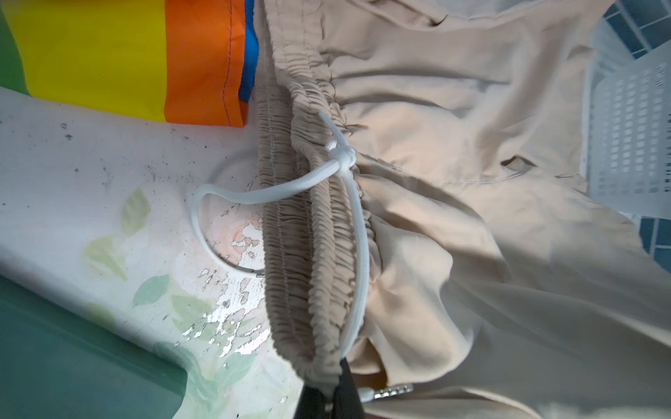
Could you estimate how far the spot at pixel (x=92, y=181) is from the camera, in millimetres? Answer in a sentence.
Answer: The spot at pixel (x=92, y=181) is at a depth of 154 millimetres.
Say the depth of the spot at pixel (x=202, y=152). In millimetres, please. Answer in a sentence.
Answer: The estimated depth of the spot at pixel (x=202, y=152) from the camera is 177 millimetres.
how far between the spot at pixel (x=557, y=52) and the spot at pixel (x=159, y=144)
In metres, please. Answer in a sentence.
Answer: The Euclidean distance from the spot at pixel (x=557, y=52) to the spot at pixel (x=159, y=144) measures 0.436 metres.
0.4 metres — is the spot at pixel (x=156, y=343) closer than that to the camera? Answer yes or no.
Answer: Yes
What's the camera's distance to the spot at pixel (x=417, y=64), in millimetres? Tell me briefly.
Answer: The depth of the spot at pixel (x=417, y=64) is 216 millimetres.
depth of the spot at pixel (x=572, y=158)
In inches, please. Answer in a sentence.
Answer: In this image, the depth of the spot at pixel (x=572, y=158) is roughly 13.8 inches.
